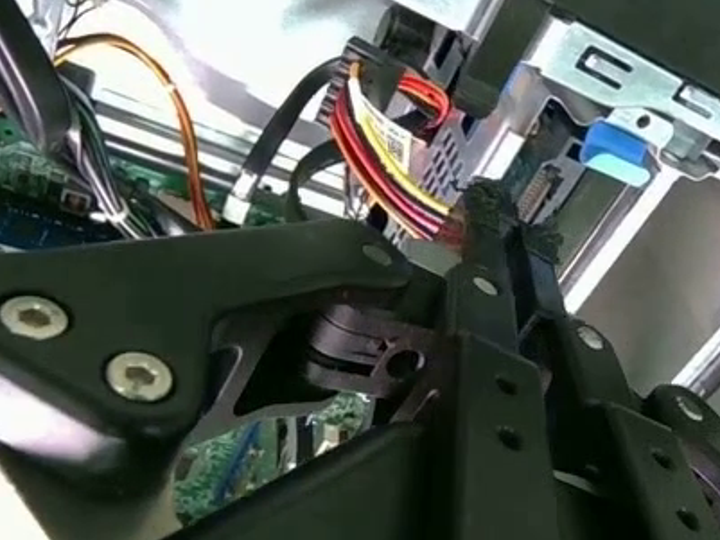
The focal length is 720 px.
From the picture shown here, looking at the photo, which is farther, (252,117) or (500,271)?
(252,117)

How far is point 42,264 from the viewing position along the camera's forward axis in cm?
8.1

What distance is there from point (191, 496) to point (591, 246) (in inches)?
13.36

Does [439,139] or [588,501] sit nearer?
[588,501]

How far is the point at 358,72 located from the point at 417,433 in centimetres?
11.8

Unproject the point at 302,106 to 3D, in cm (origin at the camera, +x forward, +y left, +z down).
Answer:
(27.2, 2.1, -6.1)

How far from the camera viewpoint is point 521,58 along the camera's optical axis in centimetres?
13.9

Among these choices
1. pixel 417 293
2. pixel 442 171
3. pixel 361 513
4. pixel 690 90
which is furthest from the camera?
pixel 442 171

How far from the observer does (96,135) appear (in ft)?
0.787

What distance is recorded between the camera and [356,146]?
6.78 inches

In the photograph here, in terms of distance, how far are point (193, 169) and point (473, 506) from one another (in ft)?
0.794

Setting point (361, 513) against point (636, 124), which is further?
point (636, 124)

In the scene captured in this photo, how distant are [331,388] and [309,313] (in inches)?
0.69

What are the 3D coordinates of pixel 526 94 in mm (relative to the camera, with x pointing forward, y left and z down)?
(179, -43, -45)

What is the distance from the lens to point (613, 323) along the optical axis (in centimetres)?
26.8

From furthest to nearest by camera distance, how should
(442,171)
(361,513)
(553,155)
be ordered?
(442,171) → (553,155) → (361,513)

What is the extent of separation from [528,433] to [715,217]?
17.7cm

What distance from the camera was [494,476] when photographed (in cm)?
7.4

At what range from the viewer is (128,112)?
12.42 inches

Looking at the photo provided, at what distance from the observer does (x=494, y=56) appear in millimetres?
139

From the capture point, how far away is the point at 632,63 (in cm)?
14.1

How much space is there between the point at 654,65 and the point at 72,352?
0.122m

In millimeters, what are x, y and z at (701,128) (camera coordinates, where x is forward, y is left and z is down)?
(151, -75, -32)
